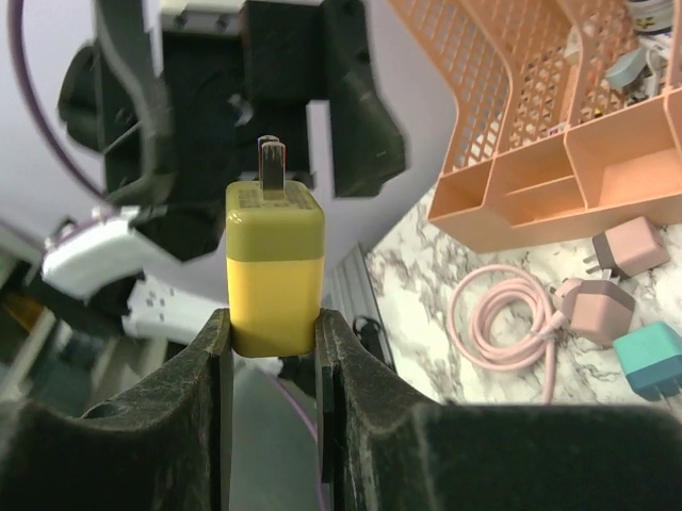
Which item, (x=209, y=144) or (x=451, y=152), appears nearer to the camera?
(x=209, y=144)

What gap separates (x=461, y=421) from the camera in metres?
0.036

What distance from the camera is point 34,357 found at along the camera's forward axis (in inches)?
91.12

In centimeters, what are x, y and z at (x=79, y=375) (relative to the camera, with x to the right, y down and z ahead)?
(-141.5, 64.8, 236.6)

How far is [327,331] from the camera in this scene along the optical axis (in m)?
0.118

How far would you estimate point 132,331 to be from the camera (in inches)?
20.25

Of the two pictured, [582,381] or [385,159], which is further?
[582,381]

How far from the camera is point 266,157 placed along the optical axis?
0.126 m

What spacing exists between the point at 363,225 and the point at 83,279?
0.494m

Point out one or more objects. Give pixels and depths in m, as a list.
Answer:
- yellow plug (276, 272): 0.123 m

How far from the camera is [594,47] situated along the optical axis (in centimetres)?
48.5

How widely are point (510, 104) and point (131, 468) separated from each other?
56.9 cm

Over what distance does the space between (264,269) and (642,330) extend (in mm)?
355

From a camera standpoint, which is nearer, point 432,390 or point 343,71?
point 343,71

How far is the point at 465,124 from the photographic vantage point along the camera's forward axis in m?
0.607

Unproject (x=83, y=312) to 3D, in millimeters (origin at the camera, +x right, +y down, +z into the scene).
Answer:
(-281, 62, 479)

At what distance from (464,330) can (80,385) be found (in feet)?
7.986

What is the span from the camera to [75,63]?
255 millimetres
